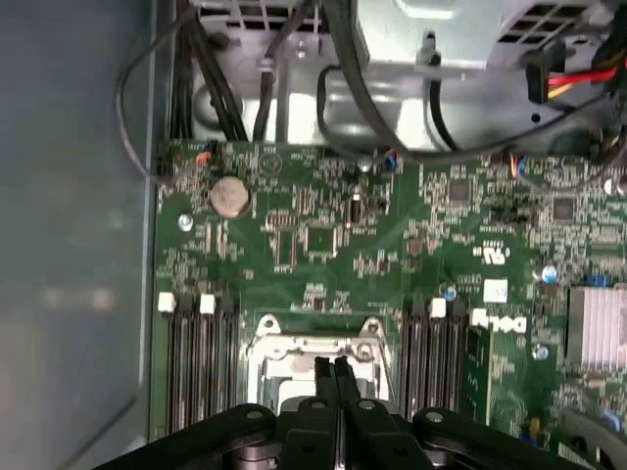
Q: What's the 3D distance the spot at (563, 415) to the spot at (426, 258)?
[1] 6 cm [2] 4 cm [3] 10 cm
A: [3] 10 cm
Q: How far away from the viewer does the spot at (298, 212) sit?
[1] 21 cm [2] 33 cm
A: [1] 21 cm
Q: how far is it the spot at (430, 175) to the spot at (108, 227)
[1] 29 cm [2] 16 cm [3] 97 cm [4] 54 cm
A: [2] 16 cm
Q: How much distance separates the camera from the spot at (415, 256)?
[1] 21 cm [2] 12 cm
A: [1] 21 cm
